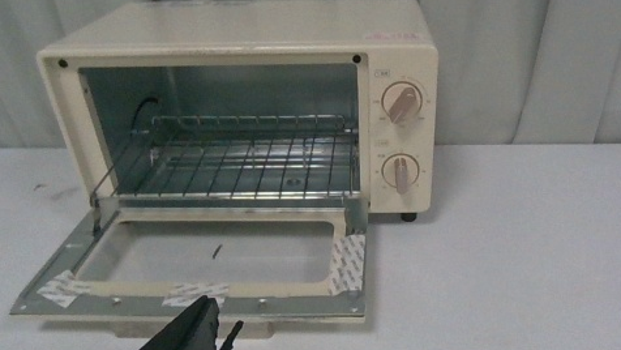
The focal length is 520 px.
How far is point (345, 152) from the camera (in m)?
0.641
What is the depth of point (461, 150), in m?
0.716
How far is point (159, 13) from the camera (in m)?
0.536
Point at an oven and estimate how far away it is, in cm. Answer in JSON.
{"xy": [239, 133], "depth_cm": 66.1}
